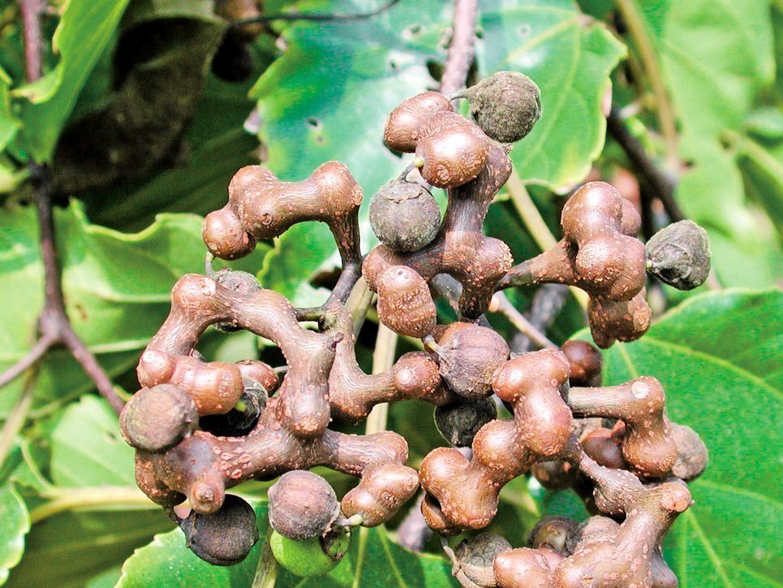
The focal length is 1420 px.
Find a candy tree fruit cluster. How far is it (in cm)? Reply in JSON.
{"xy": [447, 374], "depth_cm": 14.8}
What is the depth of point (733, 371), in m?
0.20
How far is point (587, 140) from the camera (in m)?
0.20
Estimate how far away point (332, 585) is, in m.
0.18
